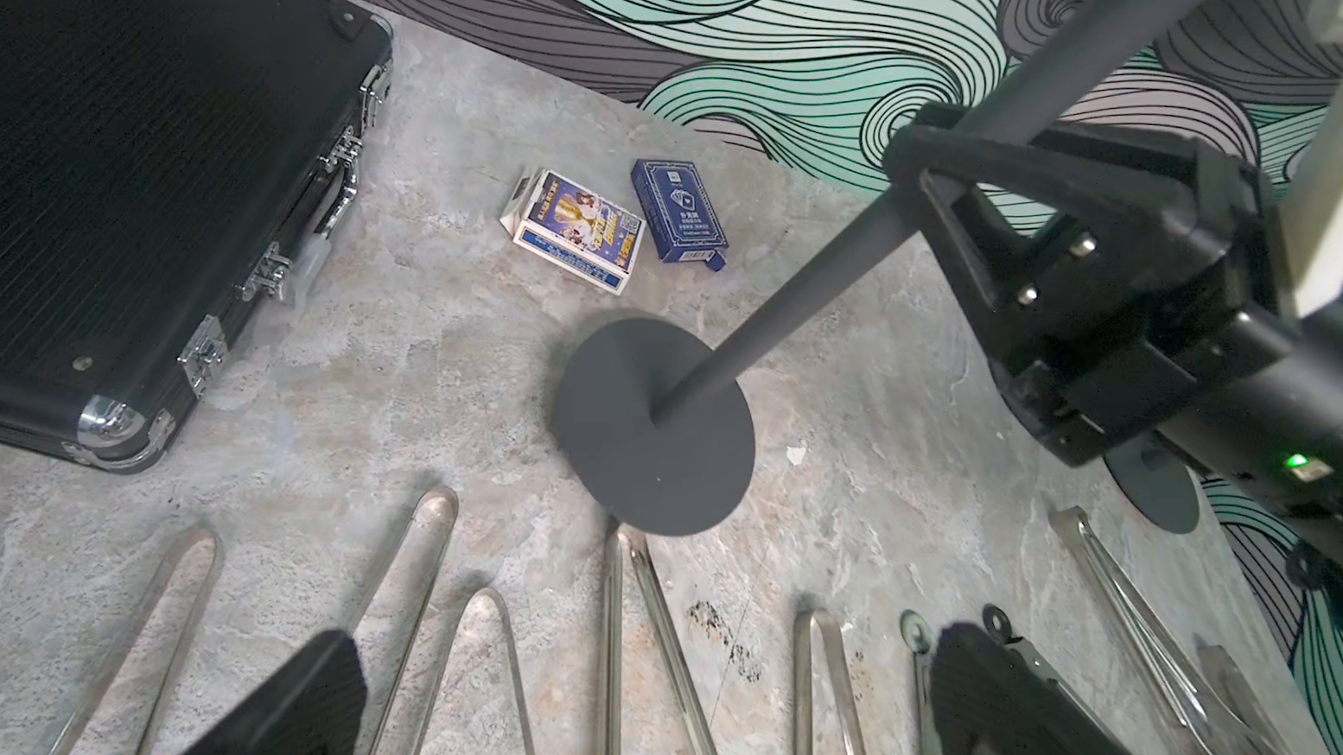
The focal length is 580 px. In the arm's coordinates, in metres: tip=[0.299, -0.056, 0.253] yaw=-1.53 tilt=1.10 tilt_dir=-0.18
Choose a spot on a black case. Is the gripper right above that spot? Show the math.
Black case: at (50, 164)
Going straight down, the gripper lands at: (443, 702)
Gap right in the image ≈ -0.233 m
Gap up in the image ≈ 0.204 m
Image right, in the arm's axes = (cos(yaw), sin(yaw)) = (cos(-1.53), sin(-1.53)) = (0.041, -0.999)
Image up, in the arm's axes = (-sin(yaw), cos(yaw)) = (0.999, 0.041)
Move = gap right * image right + gap up * image up = -0.233 * (0.041, -0.999) + 0.204 * (0.999, 0.041) = (0.194, 0.241) m
New position = tip + move = (0.299, -0.056) + (0.194, 0.241) = (0.493, 0.185) m
Length of the move = sqrt(0.194^2 + 0.241^2) = 0.309 m
Lined up (within 0.02 m)? 0.309 >= 0.02, so no
